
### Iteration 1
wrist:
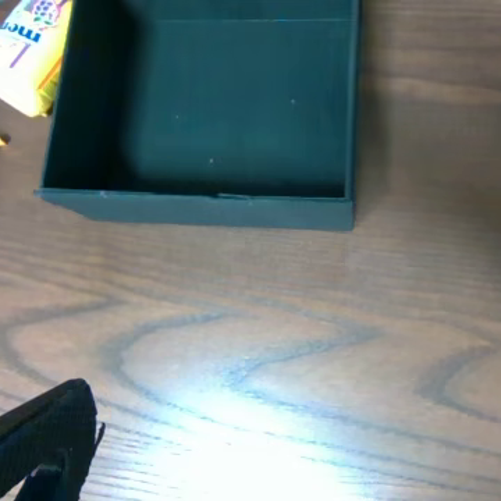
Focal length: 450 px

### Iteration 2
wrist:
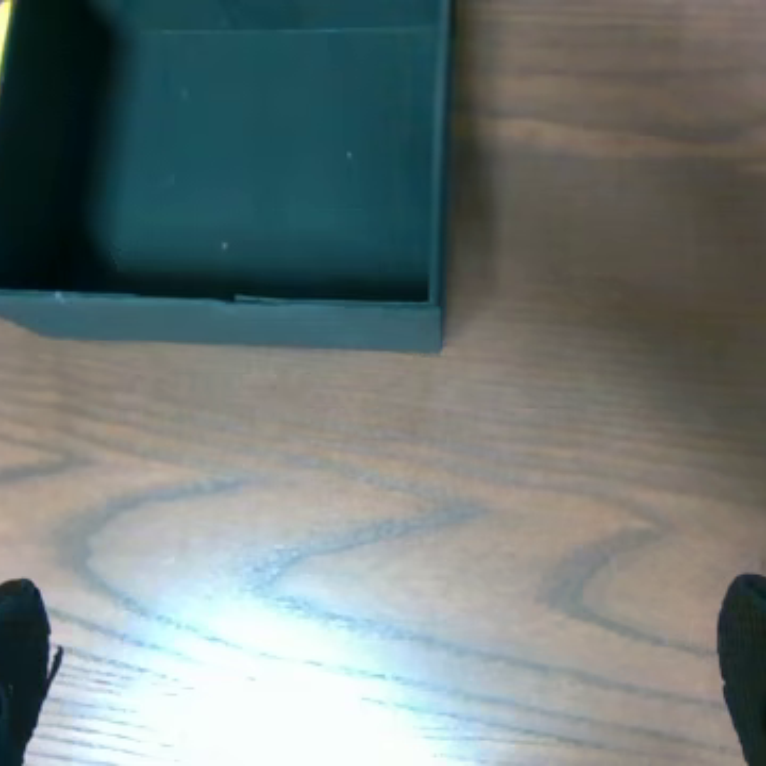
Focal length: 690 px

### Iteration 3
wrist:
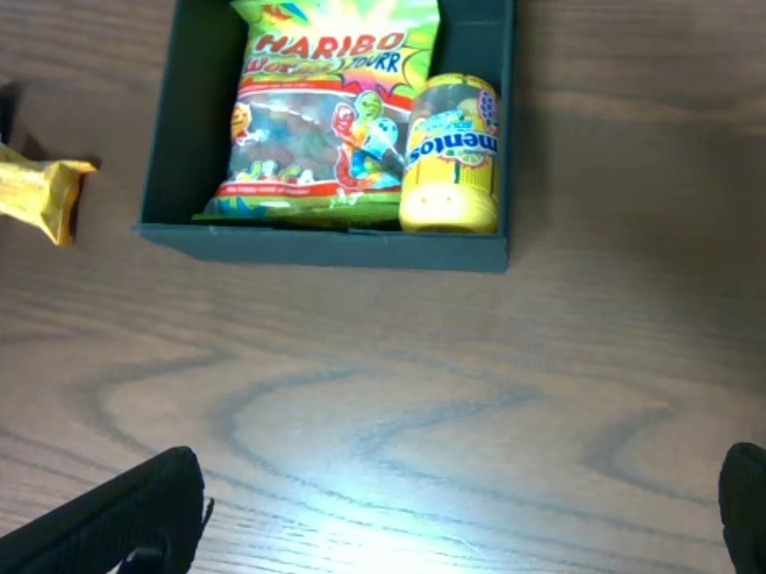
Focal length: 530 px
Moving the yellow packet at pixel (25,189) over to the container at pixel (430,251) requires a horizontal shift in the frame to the right.
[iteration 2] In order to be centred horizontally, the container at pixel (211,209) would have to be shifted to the right.
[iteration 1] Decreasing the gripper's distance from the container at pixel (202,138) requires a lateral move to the left.
